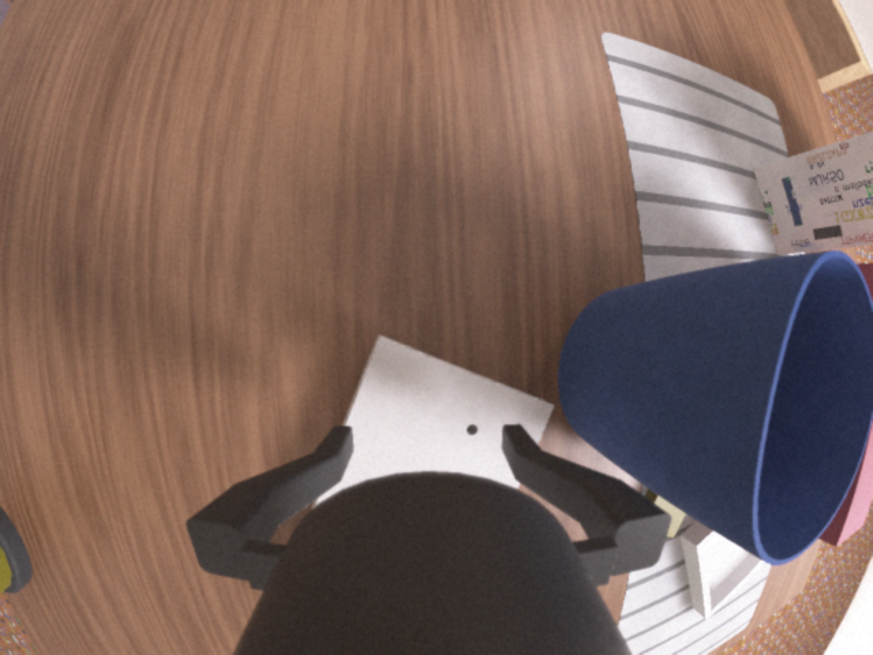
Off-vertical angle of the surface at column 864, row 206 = 0°
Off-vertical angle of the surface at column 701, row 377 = 1°
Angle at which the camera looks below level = 80°
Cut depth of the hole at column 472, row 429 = 0.9 cm
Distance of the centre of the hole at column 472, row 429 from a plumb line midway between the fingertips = 2.8 cm
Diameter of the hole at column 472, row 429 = 0.6 cm
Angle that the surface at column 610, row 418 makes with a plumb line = 3°
